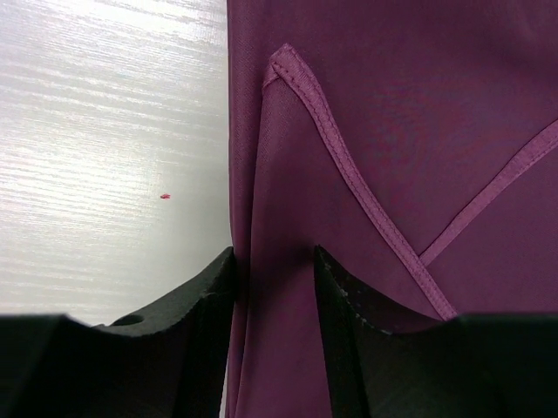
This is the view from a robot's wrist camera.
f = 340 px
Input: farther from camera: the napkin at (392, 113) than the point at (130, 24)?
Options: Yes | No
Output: Yes
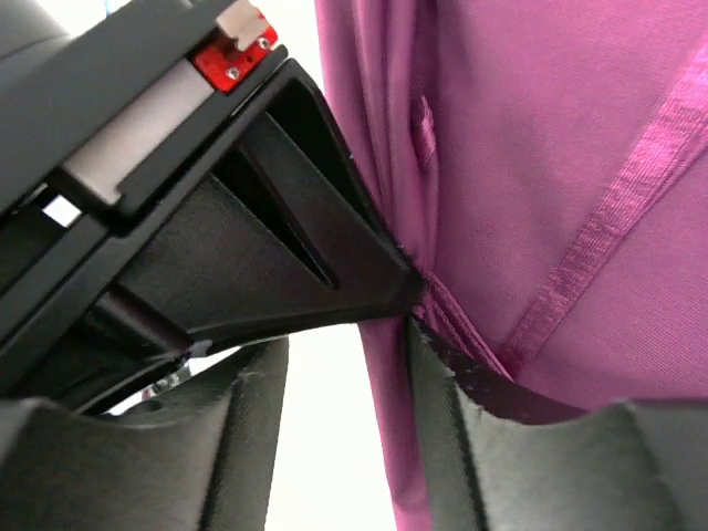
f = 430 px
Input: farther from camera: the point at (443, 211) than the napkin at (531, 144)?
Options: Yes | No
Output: Yes
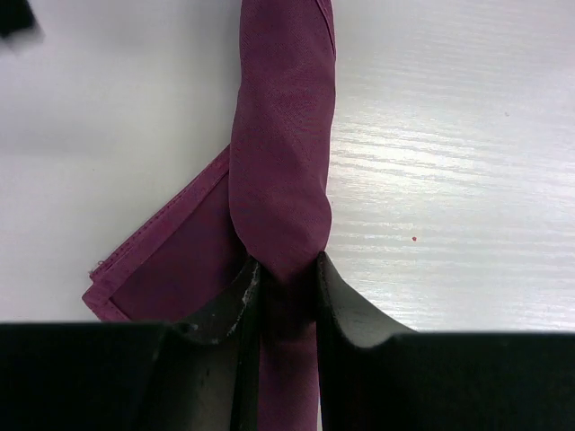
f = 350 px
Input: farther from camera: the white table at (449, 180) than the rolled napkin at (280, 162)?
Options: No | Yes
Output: Yes
